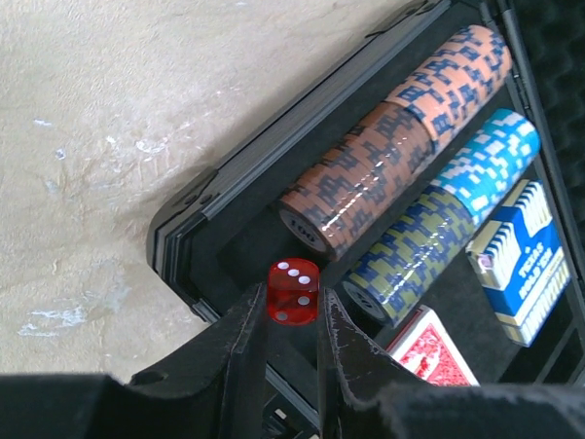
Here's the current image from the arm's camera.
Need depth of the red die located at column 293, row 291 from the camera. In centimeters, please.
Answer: 14.3 centimeters
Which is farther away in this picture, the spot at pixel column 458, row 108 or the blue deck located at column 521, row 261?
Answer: the blue deck located at column 521, row 261
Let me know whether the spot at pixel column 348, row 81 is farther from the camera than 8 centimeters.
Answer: yes
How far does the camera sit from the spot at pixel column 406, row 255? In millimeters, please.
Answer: 195 millimeters
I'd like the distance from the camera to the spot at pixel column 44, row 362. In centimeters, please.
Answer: 18.8 centimeters
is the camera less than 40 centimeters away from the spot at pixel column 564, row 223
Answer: yes
